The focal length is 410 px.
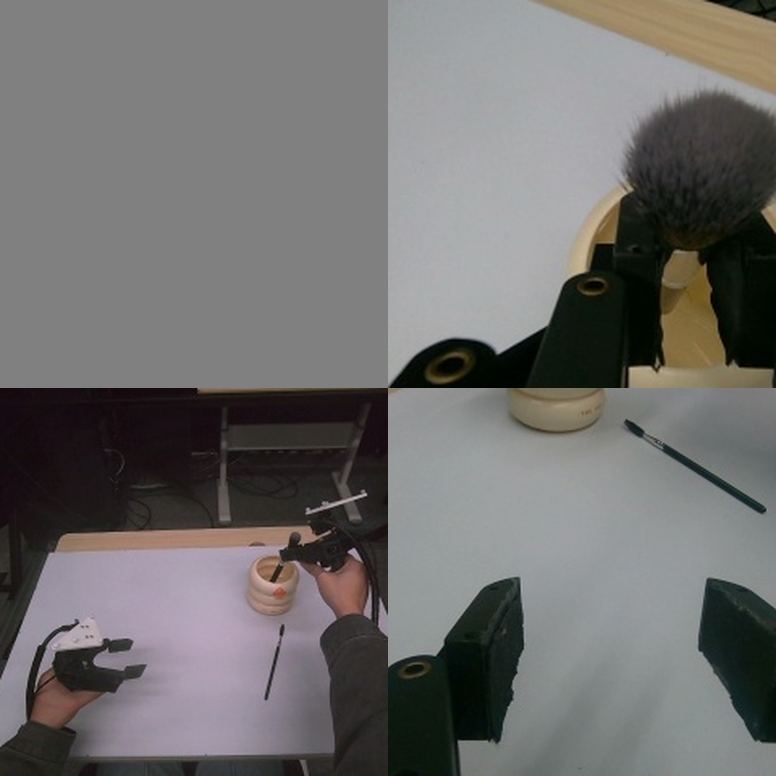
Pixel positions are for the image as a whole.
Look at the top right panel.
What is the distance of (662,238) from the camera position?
82 millimetres

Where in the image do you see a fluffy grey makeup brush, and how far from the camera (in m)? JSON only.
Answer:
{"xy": [709, 165], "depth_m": 0.071}

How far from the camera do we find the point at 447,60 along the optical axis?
43.3cm

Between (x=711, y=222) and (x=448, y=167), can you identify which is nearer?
(x=711, y=222)

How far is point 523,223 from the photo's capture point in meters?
0.306

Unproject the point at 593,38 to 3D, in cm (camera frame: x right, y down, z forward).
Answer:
(1.1, -14.6, 38.4)

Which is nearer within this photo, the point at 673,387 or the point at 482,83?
the point at 673,387

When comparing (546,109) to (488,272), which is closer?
(488,272)

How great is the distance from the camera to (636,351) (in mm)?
77

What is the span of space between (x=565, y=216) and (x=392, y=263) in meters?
0.136

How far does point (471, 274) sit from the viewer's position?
0.982 feet

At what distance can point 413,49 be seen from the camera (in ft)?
1.511

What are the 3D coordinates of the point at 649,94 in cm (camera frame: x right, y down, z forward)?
(5.6, -8.1, 32.9)

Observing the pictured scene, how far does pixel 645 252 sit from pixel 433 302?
0.257m

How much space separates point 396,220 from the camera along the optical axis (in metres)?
0.347

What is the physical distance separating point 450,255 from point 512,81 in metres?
0.169

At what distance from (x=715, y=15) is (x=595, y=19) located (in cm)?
12.6

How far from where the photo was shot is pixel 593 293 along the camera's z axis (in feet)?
0.230
